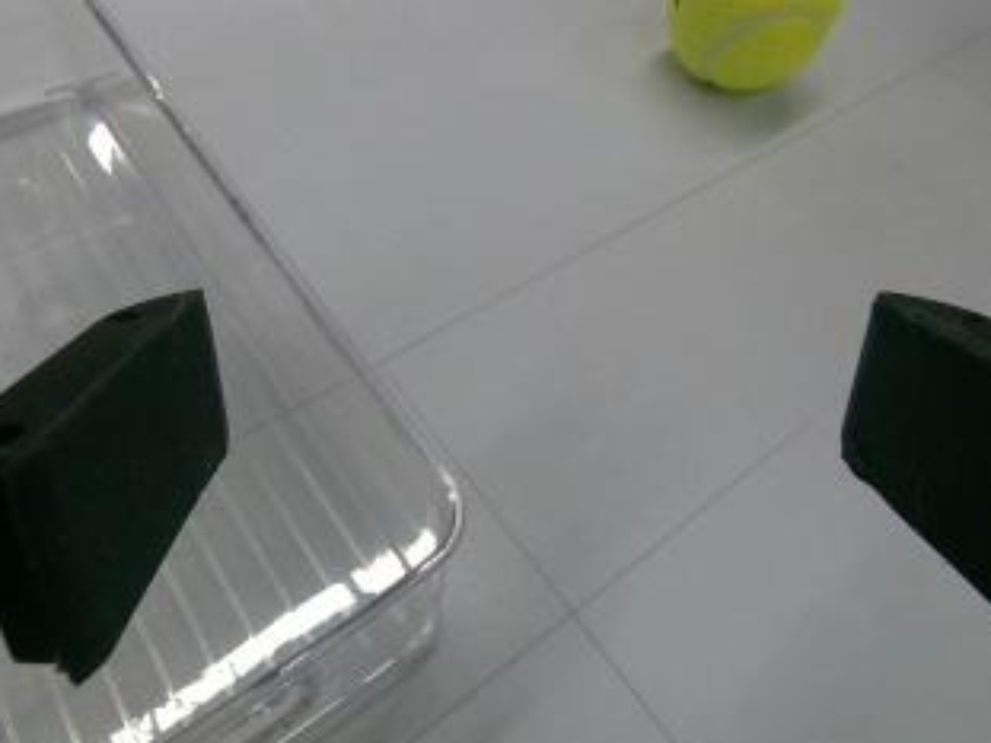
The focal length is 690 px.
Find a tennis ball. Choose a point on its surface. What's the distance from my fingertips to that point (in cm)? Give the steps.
Where the fingertips would meet: at (521, 353), depth ~ 10.8 cm
Tennis ball: at (747, 39), depth ~ 26.4 cm
Ahead = object depth - fingertip depth = 26.4 - 10.8 = 15.6 cm
Right of the fingertips ~ 9.4 cm
Down from the fingertips ~ -12.7 cm
Total distance = sqrt(ahead**2 + right**2 + down**2) = sqrt(15.6**2 + 9.4**2 + (-12.7)**2) = 22.2 cm
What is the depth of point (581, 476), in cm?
19.7
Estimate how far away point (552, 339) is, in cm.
22.2
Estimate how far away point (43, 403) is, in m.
0.066
